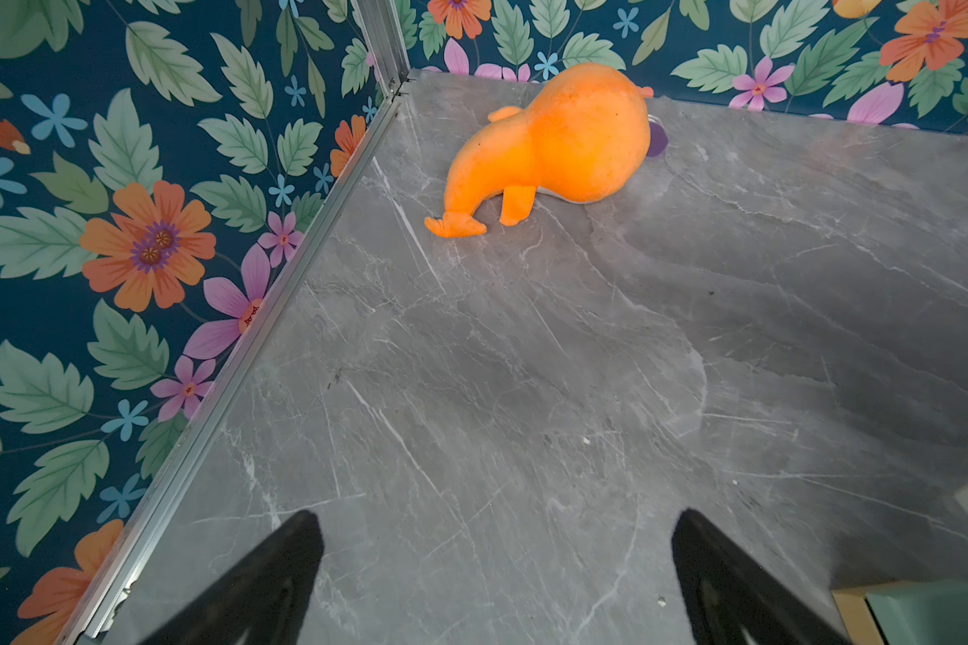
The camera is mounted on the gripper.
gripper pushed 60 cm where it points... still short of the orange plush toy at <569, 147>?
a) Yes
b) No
b
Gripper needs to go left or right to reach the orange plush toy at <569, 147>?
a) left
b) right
b
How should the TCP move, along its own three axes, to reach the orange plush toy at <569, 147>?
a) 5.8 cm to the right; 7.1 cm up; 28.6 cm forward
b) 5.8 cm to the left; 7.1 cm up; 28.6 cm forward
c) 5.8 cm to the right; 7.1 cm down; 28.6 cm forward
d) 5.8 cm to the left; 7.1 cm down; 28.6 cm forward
a
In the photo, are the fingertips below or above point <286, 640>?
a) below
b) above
b
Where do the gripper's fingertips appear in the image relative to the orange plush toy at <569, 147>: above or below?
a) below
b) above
a
